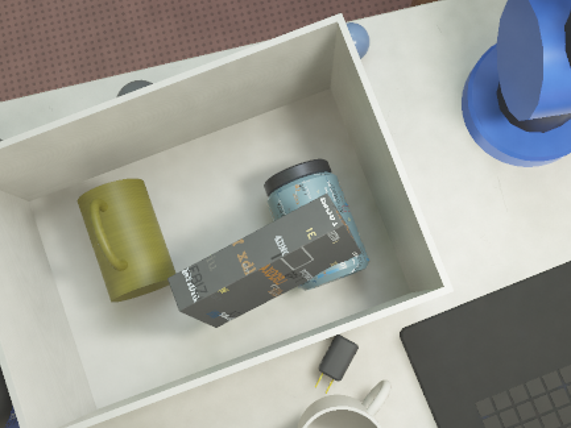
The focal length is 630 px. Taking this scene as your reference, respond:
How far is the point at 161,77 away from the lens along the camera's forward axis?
0.74m

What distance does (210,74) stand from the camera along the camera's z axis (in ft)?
1.87

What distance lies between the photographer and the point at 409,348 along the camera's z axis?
0.67m

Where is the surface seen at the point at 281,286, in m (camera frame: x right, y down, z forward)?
(-0.004, 0.071, 0.608)

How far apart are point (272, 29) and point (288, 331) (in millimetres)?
1136

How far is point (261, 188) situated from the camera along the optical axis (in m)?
0.71

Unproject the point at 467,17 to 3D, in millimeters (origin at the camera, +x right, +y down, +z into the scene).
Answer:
(208, -224, 737)

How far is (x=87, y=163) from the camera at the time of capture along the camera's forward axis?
2.201 feet

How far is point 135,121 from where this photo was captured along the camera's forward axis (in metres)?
0.61

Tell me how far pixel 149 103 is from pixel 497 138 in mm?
364

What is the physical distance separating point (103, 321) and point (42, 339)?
8.9cm

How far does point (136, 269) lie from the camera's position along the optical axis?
0.63m

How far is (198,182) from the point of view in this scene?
71.5 centimetres

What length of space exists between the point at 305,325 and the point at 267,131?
0.735ft

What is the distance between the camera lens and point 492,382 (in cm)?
66.2

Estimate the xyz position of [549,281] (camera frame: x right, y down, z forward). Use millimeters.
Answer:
(282, 72, 676)
